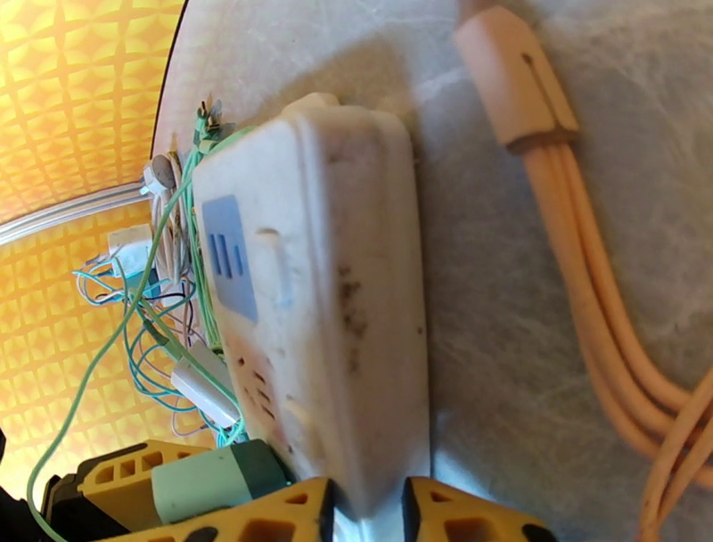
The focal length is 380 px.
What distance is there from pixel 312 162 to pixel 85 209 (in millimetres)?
787

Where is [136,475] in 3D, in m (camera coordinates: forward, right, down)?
(0.104, -0.085, 0.067)

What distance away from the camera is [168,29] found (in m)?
0.275

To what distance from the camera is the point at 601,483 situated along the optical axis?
0.058m

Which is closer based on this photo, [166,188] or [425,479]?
[425,479]

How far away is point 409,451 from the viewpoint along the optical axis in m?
0.090

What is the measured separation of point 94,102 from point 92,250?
0.386 m

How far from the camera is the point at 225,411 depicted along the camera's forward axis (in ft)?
0.669

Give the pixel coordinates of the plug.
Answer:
[210, 482]

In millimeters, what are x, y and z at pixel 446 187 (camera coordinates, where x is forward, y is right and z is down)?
(75, 16, -22)

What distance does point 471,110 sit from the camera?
6.5cm

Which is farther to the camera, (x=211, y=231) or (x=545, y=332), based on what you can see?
(x=211, y=231)

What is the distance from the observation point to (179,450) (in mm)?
121

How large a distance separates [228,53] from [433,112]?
0.146 meters

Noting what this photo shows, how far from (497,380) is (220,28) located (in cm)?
21.8

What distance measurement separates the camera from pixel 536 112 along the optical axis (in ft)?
0.157

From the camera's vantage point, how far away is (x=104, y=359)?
602 millimetres
